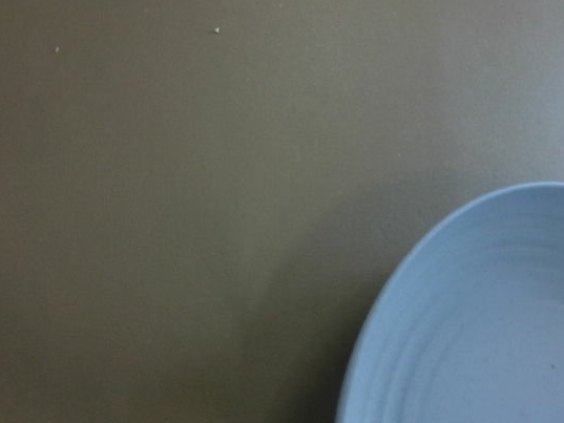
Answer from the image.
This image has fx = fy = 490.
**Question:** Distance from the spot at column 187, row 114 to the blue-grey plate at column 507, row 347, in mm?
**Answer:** About 168 millimeters.

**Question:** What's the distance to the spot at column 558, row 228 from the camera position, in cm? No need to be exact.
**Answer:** About 21 centimeters.

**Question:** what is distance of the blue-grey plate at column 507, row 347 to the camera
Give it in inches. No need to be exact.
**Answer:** About 8 inches.

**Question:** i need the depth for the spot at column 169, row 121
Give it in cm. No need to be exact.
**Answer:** About 20 centimeters.

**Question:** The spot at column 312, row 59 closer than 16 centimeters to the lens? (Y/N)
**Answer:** N.

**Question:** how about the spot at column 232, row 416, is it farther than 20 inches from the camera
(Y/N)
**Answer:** N.

